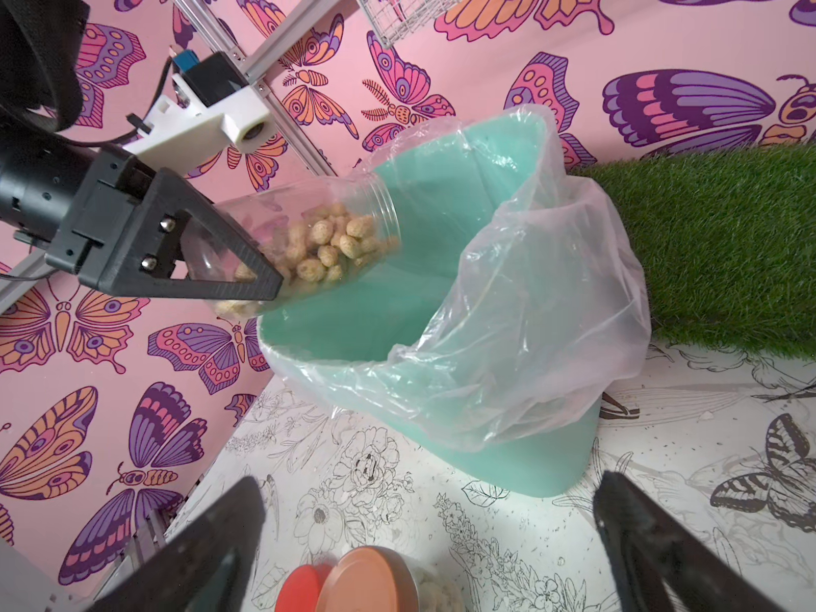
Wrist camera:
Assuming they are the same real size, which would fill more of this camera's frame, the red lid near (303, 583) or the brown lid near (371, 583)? The brown lid
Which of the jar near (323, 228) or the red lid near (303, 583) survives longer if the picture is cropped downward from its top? The red lid
